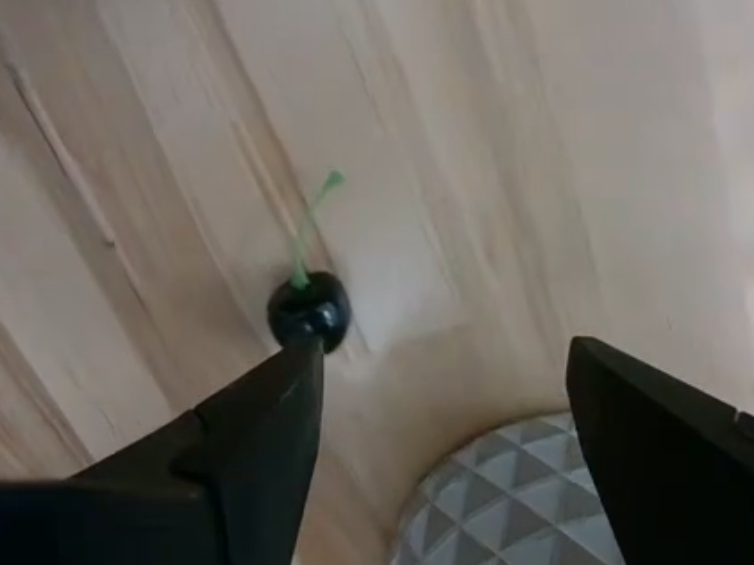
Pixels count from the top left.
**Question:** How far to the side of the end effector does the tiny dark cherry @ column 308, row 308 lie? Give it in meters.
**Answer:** left: 0.037 meters

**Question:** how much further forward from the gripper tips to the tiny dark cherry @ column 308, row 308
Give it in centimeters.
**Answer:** 5.1 centimeters

